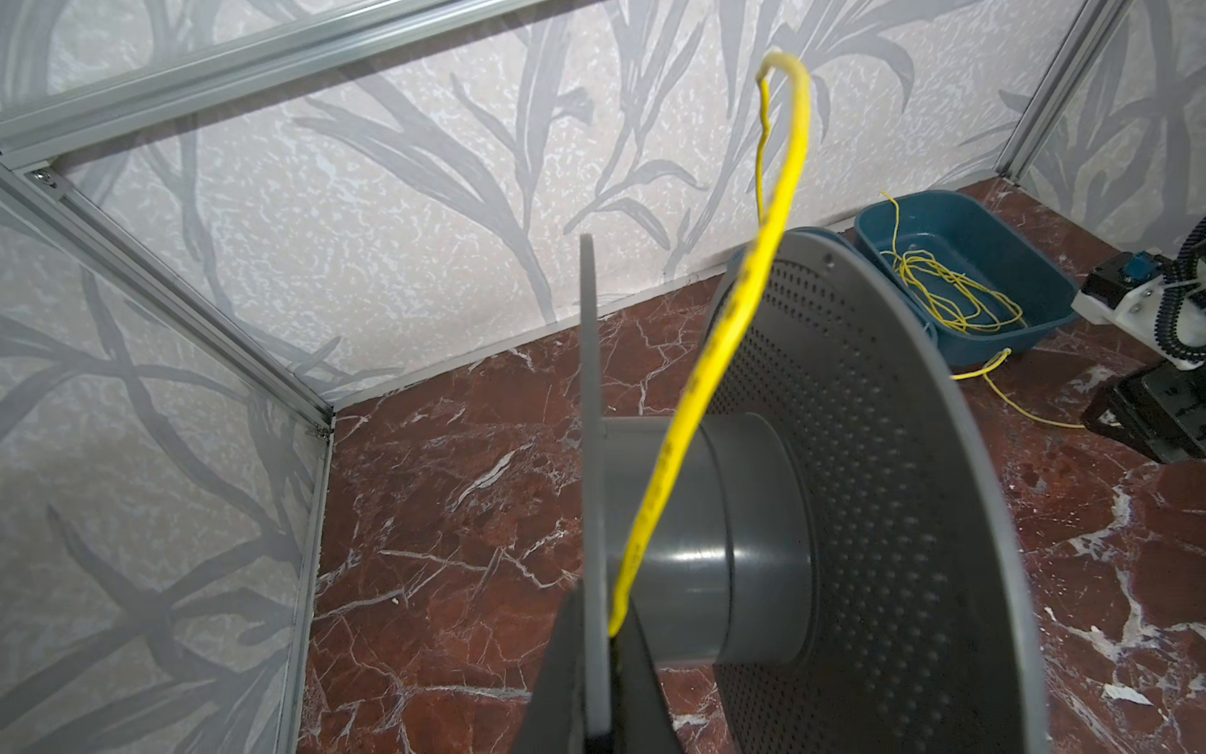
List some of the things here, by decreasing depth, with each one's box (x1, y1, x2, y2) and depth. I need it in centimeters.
- teal plastic bin: [855, 190, 1077, 368], 59.5 cm
- yellow cable: [880, 191, 1026, 334], 57.8 cm

